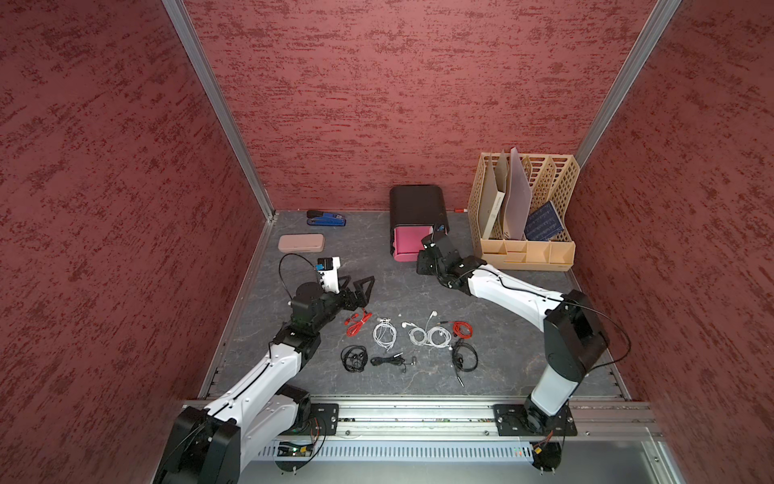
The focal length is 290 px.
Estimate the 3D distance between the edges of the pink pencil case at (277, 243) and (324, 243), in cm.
17.6
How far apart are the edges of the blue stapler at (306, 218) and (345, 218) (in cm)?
15.6
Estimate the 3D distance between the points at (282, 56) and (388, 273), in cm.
73.0
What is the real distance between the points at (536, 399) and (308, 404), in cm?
51.5
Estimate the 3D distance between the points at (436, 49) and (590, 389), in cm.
102.4
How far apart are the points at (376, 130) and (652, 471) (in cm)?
117.6
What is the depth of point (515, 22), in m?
0.74
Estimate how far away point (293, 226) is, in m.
1.19
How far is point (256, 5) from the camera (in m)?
0.72
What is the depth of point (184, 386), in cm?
77.8
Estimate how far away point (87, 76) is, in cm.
53.2
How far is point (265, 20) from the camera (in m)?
0.74
